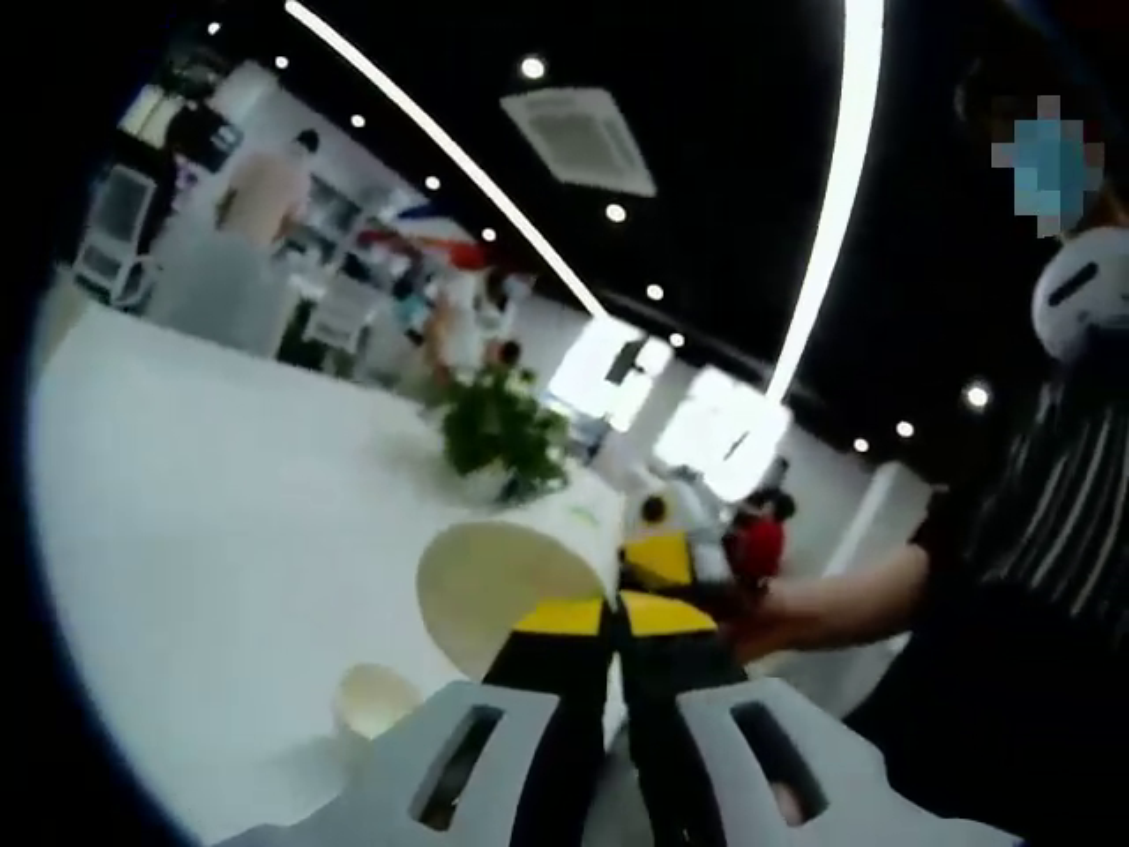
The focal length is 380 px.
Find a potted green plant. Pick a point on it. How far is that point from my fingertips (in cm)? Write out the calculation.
Where the fingertips would meet: pixel (596, 578), depth: about 12.4 cm
Potted green plant: pixel (503, 436), depth: about 81.3 cm
Ahead = object depth - fingertip depth = 81.3 - 12.4 = 68.9 cm
Right of the fingertips: about -21.8 cm
Down from the fingertips: about -4.4 cm
Total distance = sqrt(ahead^2 + right^2 + down^2) = sqrt(68.9^2 + (-21.8)^2 + (-4.4)^2) = 72.4 cm
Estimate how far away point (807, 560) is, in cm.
434.1
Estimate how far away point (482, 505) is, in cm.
88.1
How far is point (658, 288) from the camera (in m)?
4.628
